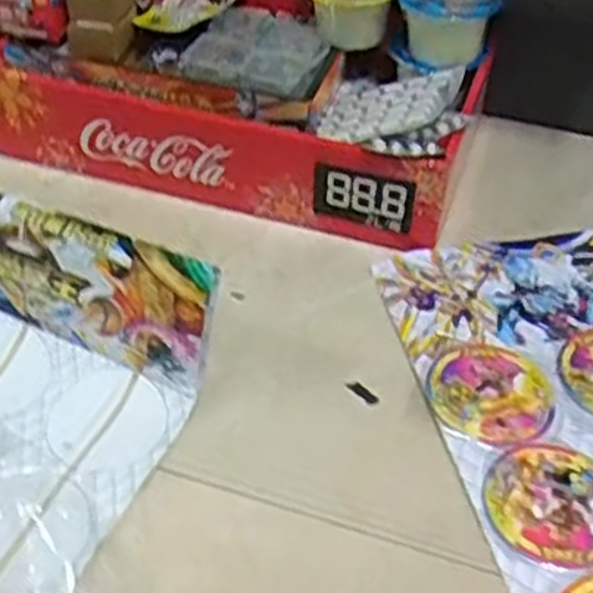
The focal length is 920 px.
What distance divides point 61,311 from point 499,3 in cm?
49.2

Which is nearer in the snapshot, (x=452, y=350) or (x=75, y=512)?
(x=75, y=512)

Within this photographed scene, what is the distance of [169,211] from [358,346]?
9.00 inches

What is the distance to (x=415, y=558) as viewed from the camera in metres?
0.618

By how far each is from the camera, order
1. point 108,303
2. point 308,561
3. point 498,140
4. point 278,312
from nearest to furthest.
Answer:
point 308,561
point 108,303
point 278,312
point 498,140

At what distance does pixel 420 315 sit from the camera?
0.770 meters

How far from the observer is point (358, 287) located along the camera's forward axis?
811mm

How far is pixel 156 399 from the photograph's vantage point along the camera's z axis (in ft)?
2.282

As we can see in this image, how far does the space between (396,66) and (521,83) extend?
14.7 centimetres

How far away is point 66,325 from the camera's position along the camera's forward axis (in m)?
0.717

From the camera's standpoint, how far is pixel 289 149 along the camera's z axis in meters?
0.793

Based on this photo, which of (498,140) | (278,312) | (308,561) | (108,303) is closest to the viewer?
(308,561)

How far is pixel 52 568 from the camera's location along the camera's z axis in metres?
0.586

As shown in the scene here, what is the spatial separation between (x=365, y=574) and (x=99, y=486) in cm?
19.4

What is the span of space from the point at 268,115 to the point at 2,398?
0.331m

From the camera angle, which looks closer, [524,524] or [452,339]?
[524,524]

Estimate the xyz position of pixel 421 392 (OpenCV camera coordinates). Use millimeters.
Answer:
(96, 73, 706)

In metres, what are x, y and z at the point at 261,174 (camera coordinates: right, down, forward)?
(-0.032, -0.110, 0.827)

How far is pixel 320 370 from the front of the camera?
735mm

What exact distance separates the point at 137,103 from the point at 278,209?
160 mm

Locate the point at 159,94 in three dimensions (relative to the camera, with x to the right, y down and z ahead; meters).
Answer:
(-0.126, -0.185, 0.838)

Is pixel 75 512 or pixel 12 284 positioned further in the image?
pixel 12 284

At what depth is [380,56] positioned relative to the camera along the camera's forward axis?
0.903 metres
